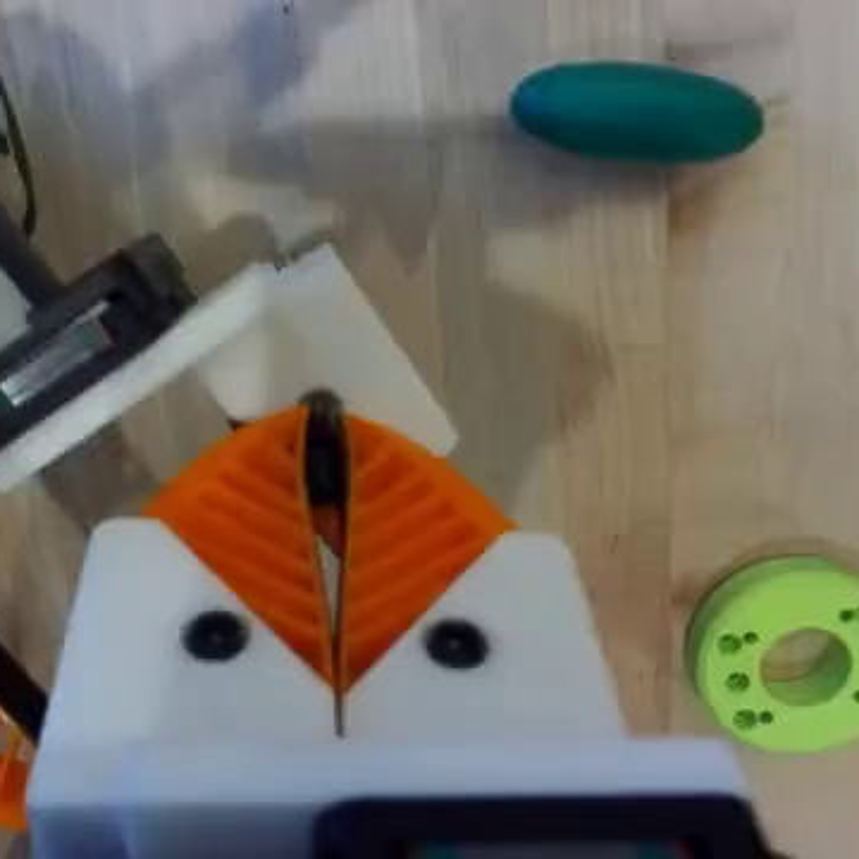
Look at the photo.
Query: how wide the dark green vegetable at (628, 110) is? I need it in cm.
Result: roughly 3.2 centimetres
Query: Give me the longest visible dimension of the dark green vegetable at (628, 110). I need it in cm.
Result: roughly 8.9 centimetres
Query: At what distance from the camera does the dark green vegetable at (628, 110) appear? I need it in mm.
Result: roughly 308 millimetres
